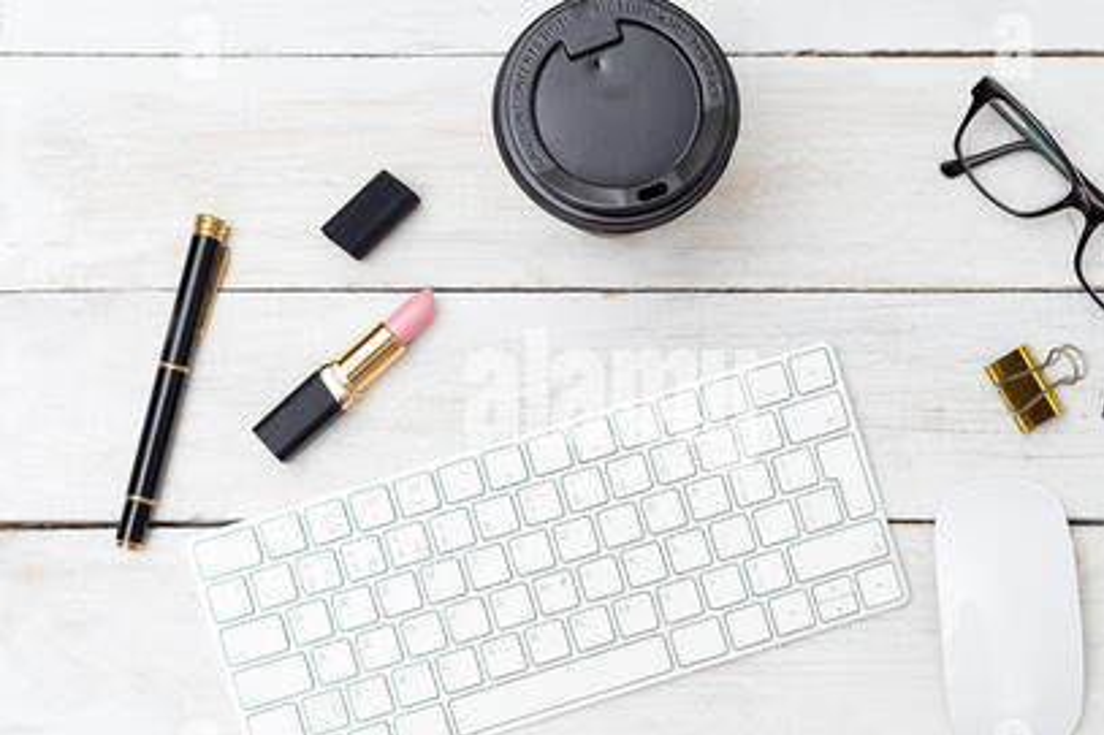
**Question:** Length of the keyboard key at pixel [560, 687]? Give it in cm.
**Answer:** about 9.2 cm

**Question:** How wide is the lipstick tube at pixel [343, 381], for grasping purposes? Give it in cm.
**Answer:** about 1.9 cm

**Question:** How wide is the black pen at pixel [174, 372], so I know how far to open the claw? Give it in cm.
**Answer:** about 1.3 cm

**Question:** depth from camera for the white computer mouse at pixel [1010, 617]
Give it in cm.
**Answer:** about 73.6 cm

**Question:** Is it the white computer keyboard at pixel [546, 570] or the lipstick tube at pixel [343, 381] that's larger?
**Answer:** the white computer keyboard

